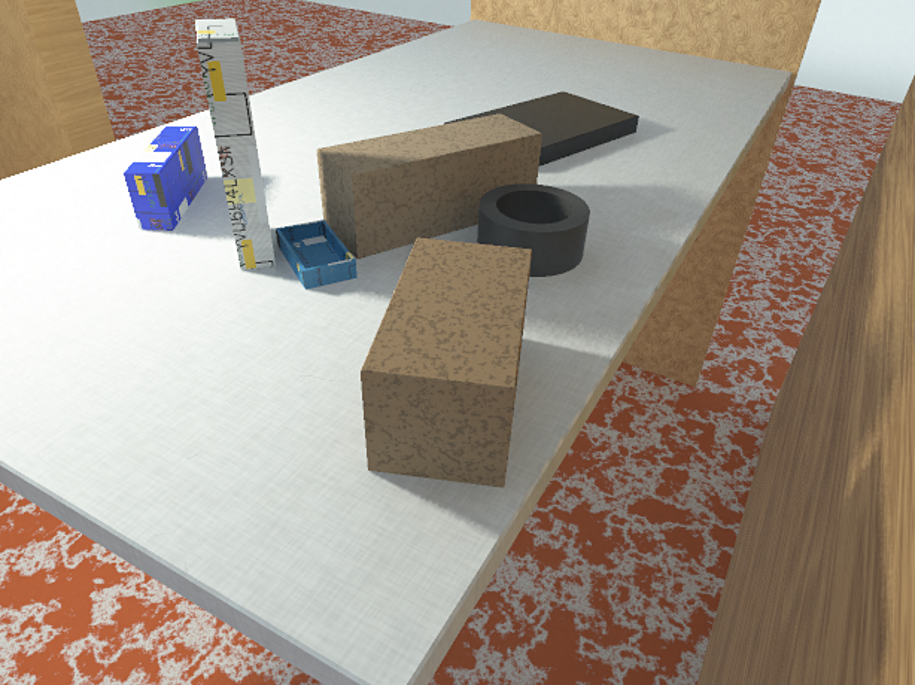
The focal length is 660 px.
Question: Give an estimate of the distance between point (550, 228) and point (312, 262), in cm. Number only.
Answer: 23.0

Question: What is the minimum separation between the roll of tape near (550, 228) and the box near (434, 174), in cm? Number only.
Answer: 1.7

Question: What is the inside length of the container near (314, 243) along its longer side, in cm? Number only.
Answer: 8.4

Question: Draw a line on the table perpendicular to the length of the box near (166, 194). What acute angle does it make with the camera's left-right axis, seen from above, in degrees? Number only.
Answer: 3

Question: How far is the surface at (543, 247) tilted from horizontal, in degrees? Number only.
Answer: 90

